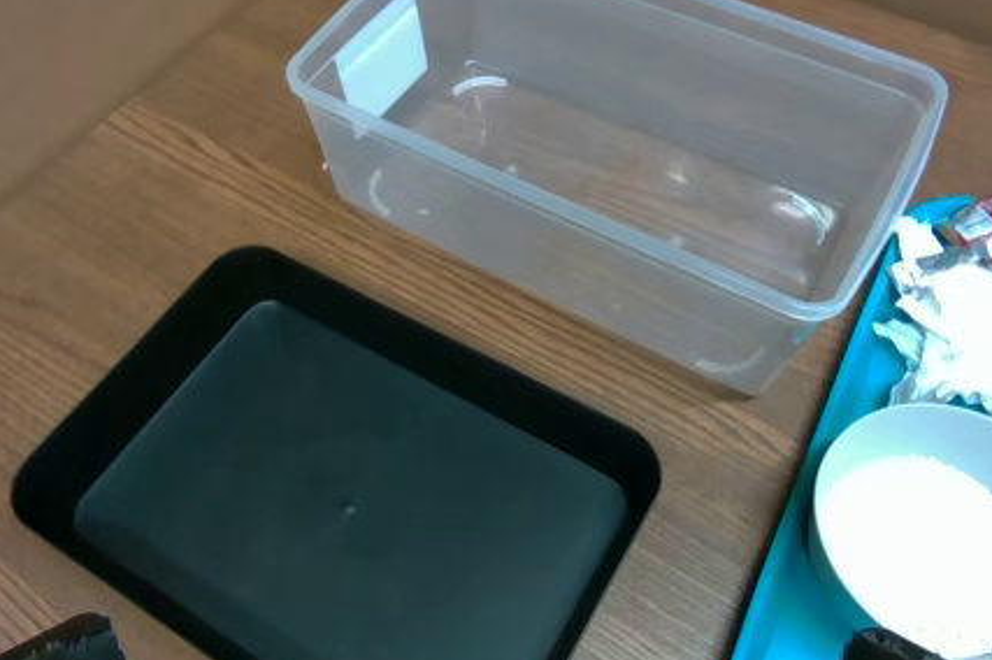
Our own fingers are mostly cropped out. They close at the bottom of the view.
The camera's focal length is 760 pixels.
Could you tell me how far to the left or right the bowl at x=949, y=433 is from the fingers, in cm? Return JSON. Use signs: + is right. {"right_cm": 22.3}
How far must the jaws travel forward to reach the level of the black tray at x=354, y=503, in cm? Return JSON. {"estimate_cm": 25.4}
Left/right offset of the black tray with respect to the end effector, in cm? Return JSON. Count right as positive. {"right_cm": -6.7}
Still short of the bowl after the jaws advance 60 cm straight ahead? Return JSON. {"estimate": false}
